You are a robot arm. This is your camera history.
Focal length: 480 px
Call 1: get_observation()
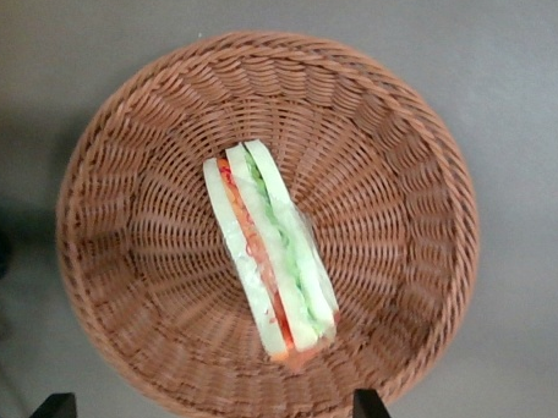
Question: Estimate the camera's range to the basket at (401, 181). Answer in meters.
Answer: 0.358 metres

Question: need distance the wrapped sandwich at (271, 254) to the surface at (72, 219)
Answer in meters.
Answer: 0.147 metres

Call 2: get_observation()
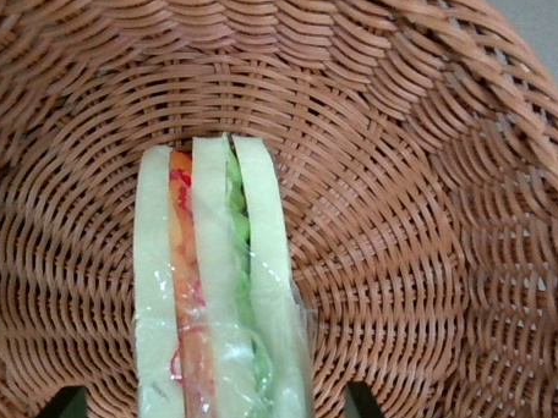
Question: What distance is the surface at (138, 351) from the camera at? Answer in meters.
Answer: 0.134 metres

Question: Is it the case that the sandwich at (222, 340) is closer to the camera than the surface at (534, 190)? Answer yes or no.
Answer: yes

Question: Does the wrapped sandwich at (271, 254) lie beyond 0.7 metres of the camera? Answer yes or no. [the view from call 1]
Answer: no

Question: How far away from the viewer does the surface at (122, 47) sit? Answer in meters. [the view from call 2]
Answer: 0.182 metres

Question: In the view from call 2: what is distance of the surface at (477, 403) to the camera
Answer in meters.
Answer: 0.200 metres

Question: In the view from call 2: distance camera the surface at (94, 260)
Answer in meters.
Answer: 0.209 metres

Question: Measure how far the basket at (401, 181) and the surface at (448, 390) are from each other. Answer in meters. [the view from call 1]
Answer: 0.192 metres

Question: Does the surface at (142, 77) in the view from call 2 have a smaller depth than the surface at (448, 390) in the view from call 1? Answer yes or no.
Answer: yes

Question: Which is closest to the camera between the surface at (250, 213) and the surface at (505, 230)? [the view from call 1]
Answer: the surface at (250, 213)

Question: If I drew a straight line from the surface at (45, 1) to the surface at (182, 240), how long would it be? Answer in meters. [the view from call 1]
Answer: 0.202 metres

